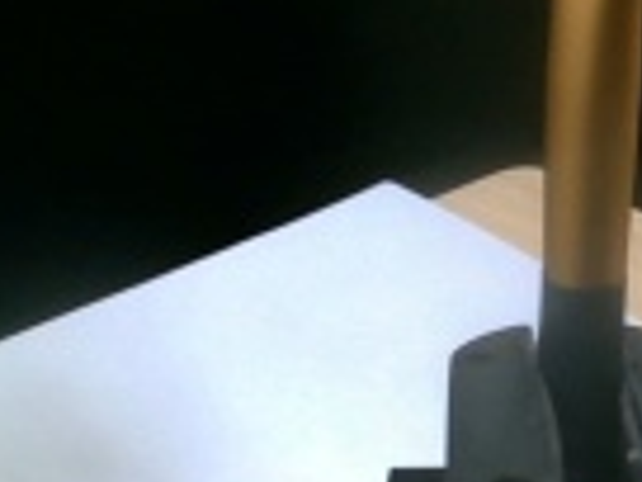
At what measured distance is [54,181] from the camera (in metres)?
0.939

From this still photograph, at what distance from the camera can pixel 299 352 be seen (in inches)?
19.71

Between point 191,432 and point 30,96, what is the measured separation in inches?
20.78

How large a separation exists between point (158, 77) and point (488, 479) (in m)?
0.903

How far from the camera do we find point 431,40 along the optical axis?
1.043 metres

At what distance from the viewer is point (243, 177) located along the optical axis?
3.299 feet

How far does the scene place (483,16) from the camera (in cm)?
105.6

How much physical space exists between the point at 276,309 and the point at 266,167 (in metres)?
0.480

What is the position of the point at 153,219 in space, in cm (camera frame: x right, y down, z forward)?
(-14.8, -1.7, 98.2)

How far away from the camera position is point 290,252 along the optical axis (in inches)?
23.72

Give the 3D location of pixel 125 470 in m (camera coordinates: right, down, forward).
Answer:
(-0.082, 0.099, 0.449)

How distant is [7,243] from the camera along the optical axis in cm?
93.4

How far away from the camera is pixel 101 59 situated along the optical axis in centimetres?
93.2

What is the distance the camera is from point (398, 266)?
55.5 cm

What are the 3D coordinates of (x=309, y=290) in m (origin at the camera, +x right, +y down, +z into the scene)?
(-0.005, 0.027, 0.554)
